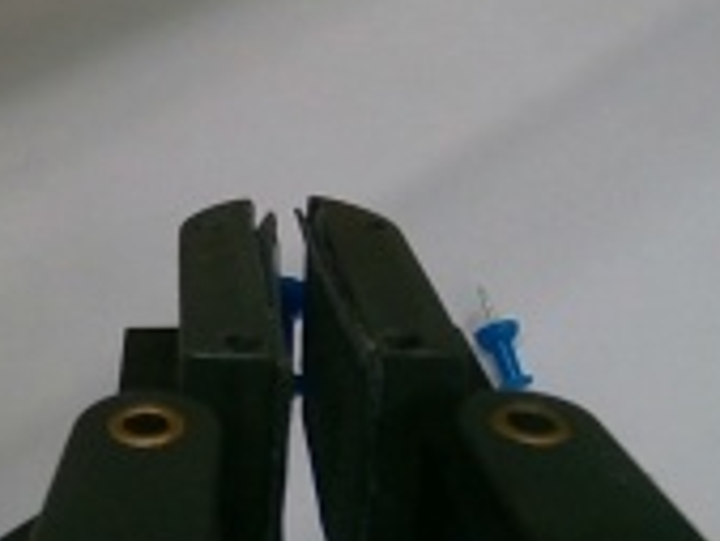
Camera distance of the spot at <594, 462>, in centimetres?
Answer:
about 7.1 centimetres
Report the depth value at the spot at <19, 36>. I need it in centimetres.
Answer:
about 21.9 centimetres
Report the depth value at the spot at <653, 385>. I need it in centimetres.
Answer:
about 20.0 centimetres
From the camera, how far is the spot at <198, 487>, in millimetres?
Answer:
about 64 millimetres
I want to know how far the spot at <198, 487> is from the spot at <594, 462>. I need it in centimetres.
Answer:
about 2.8 centimetres
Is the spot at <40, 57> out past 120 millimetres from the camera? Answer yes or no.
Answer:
yes
